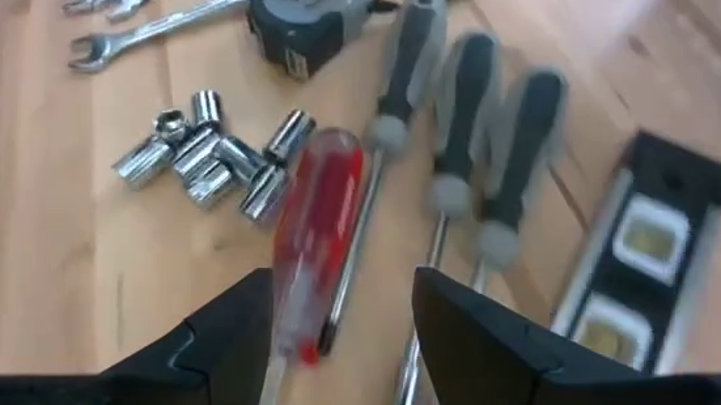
Compared with the fingertips, the tape measure @ (301, 12) sits off to the side by 0.019m left.
Measured in the wrist cam image, the tape measure @ (301, 12)'s vertical distance from the end effector's aim line is 0.075m up.
The photo places the red-handled screwdriver @ (313, 229) at a depth of 0.174m.
Along the gripper's pointing direction, the tape measure @ (301, 12) lies ahead of the fingertips by 0.150m.
